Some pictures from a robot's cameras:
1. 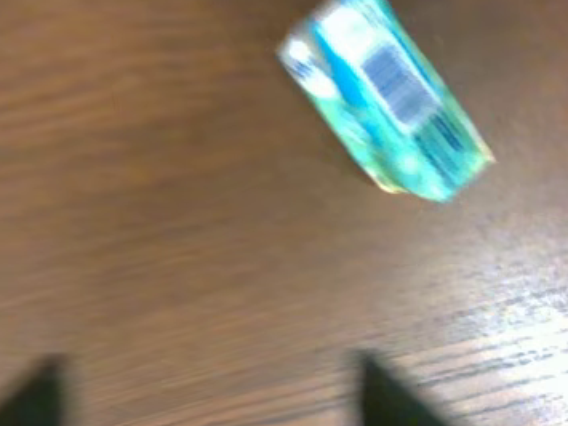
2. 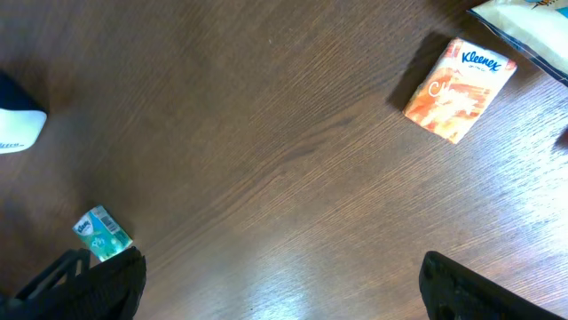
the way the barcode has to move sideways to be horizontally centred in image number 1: left.
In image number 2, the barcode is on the left.
